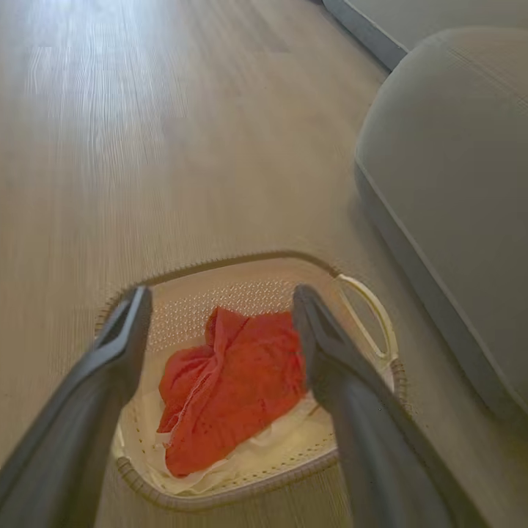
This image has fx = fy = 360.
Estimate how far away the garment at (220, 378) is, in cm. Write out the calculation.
Real size: about 13.2 cm
Edges: (197, 346), (258, 431)
Size in pixels = sqrt((258 - 197)^2 + (431 - 346)^2) = 105 px
Depth = focal length * real size / size in pixels = 360 * 13.2 / 105 = 45.3 cm
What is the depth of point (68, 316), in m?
0.528
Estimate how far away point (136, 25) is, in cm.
119.8
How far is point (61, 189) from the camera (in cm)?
68.3
